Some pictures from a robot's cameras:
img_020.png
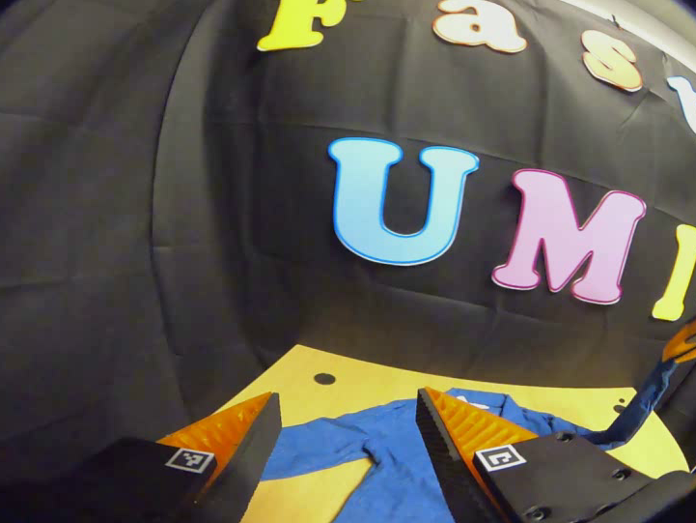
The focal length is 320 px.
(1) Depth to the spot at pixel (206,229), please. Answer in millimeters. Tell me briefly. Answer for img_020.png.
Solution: I'd say 772 mm.
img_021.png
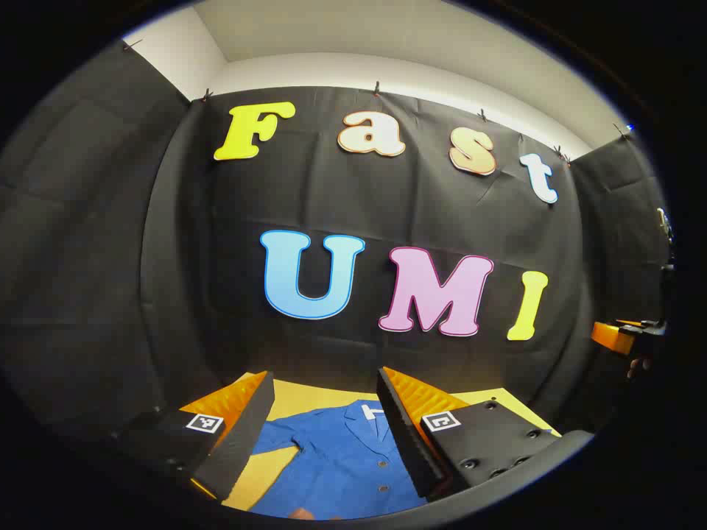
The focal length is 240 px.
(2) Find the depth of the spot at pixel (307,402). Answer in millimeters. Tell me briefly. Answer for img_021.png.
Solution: I'd say 641 mm.
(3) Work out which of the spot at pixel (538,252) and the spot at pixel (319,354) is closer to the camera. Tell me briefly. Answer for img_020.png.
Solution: Pretty sure it's the spot at pixel (538,252).
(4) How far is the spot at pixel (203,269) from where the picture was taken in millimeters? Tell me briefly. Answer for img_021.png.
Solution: Looks like 745 mm.
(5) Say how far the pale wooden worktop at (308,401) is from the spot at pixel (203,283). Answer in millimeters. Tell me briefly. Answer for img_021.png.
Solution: Looks like 613 mm.
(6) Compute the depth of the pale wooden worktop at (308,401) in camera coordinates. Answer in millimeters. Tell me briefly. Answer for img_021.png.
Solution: Close to 653 mm.
